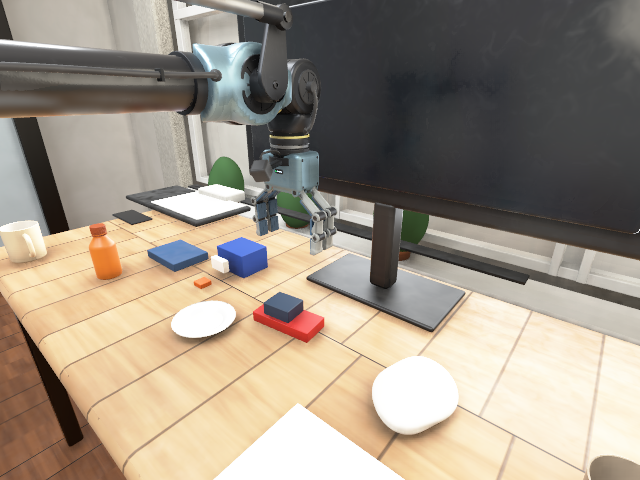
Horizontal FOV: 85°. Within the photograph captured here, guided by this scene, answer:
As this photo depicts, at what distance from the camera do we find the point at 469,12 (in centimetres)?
51.1

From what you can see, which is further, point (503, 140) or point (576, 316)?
point (576, 316)

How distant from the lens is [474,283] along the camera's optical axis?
1209 mm

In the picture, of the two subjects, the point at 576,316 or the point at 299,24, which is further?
the point at 576,316

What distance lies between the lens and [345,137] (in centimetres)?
71.4

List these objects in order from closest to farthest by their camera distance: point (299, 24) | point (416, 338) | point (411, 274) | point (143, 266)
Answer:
point (416, 338) → point (299, 24) → point (411, 274) → point (143, 266)

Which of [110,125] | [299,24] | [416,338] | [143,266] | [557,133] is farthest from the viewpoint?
[110,125]

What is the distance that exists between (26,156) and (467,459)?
113.07 inches

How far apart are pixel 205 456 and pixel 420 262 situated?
108.1 centimetres

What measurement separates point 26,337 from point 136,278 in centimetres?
54.2

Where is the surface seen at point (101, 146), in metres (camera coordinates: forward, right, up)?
(2.988, -1.860, 0.796)

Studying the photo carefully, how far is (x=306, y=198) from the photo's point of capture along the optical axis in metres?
0.553

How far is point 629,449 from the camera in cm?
44.3

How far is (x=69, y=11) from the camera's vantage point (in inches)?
102.73

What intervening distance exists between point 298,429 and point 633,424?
0.454m

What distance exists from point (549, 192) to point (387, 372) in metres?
0.356

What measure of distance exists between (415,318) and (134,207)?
3.312m

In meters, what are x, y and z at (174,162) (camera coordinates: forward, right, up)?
(2.364, -0.980, 0.522)

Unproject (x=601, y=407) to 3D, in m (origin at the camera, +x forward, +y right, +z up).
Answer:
(0.503, 0.403, -0.240)

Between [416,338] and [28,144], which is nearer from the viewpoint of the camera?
[416,338]

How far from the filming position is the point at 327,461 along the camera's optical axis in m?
0.419

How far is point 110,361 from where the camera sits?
1.938ft

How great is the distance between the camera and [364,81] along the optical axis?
2.134 ft
